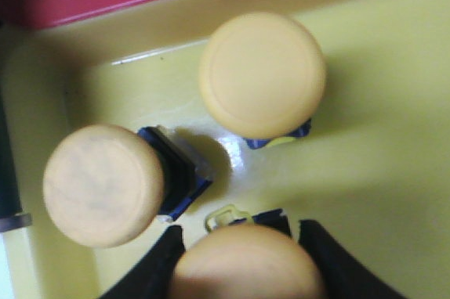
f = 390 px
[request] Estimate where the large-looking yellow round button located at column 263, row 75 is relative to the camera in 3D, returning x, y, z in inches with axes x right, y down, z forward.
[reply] (0.3, -0.8, 4.5)
